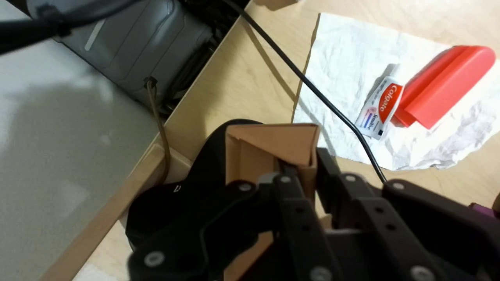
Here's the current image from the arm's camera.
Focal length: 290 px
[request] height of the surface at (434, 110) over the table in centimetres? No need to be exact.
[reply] About 4 cm
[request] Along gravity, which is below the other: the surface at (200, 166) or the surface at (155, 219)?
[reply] The surface at (200, 166)
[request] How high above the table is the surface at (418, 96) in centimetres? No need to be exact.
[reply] About 3 cm
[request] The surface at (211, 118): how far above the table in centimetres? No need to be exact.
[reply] About 0 cm
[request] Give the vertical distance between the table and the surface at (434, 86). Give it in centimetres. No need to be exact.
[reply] About 4 cm
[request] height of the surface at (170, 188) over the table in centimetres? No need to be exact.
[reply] About 4 cm
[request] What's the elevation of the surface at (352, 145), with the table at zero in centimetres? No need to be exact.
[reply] About 0 cm
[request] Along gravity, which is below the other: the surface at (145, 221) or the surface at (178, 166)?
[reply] The surface at (178, 166)
